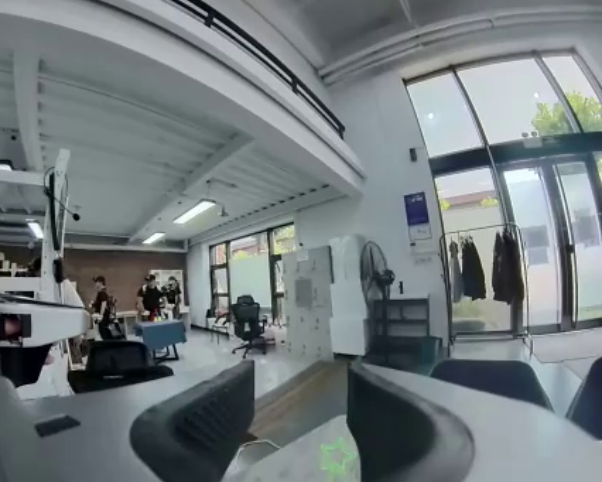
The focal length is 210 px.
Input: The surface at (334, 180) or the surface at (231, 335), farther from camera?
Output: My answer is the surface at (231, 335).
Input: Distance of the surface at (334, 180) relative to the surface at (112, 286) (metres)?
Output: Around 5.75 m.
Input: which one is more distant the surface at (112, 286) or the surface at (441, 232)
Output: It would be the surface at (112, 286).
Input: What's the straight distance from the surface at (426, 174) over to the surface at (402, 317) (metres)?
Output: I'd say 2.06 m.
